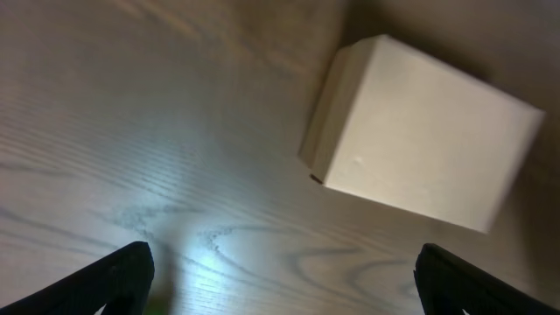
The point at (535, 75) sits 388 millimeters from the camera.
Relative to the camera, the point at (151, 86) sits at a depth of 297 millimeters.
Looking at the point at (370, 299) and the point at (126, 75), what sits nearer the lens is the point at (126, 75).
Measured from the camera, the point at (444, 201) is 280 millimeters away.
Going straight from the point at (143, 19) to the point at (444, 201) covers 351 millimeters.
